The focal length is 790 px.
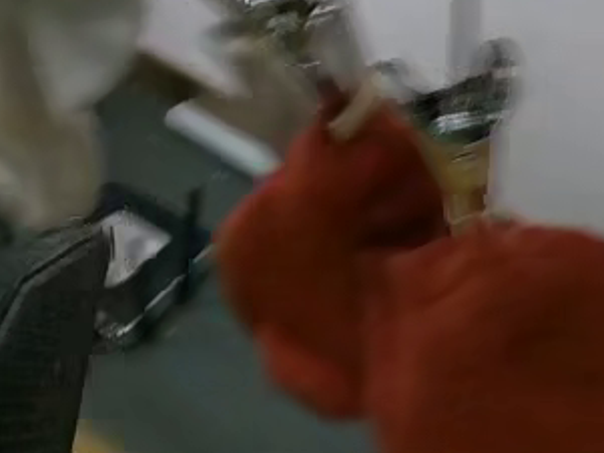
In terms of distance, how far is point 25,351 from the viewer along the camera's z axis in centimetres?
7.6

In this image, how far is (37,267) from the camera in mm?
84

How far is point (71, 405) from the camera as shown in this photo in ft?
0.296

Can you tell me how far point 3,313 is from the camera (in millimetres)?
75
